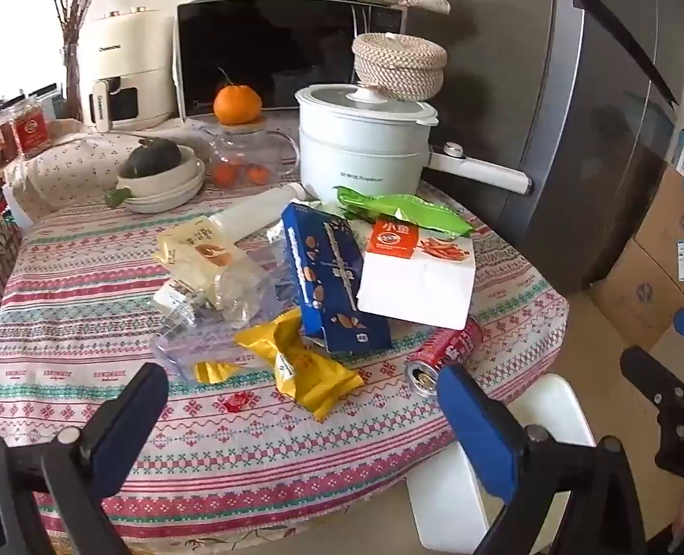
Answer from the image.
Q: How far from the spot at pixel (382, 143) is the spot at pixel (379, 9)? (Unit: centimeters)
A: ~34.4 cm
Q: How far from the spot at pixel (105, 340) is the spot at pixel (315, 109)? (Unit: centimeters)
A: ~41.2 cm
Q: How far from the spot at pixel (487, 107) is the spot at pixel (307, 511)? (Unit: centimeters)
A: ~75.1 cm
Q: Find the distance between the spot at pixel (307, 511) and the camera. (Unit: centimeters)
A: It's about 22.6 cm away.
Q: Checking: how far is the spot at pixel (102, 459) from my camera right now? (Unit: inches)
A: I'd say 2.1 in.
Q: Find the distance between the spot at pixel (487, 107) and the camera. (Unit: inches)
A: Maybe 22.5 in.
